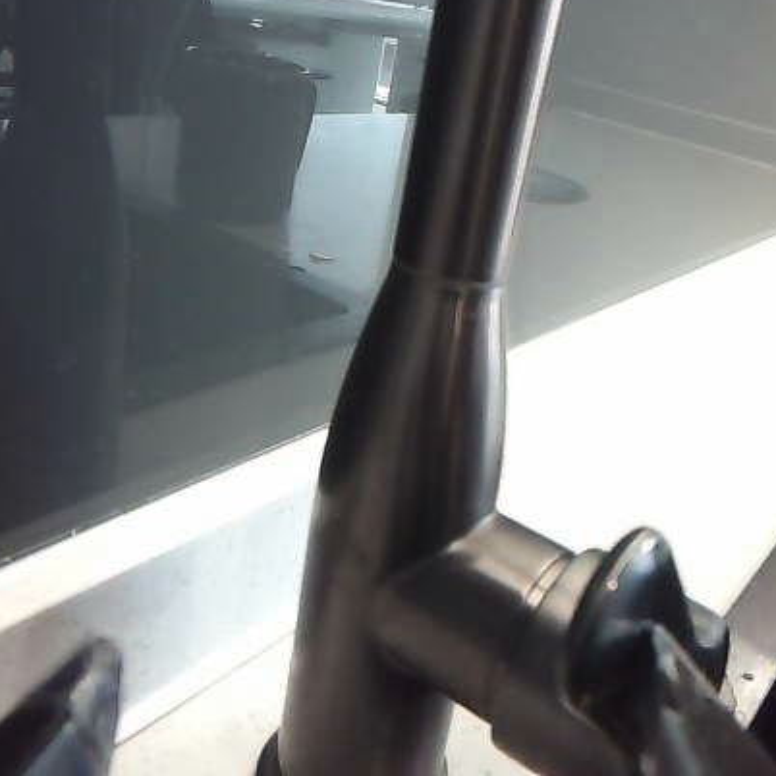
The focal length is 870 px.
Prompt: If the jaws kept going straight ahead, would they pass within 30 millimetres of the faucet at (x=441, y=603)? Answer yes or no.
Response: No.

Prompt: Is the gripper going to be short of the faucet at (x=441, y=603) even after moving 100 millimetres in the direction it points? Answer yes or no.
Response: No.

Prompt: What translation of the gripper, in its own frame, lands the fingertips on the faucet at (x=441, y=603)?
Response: 4 millimetres right, 58 millimetres down, 63 millimetres forward.

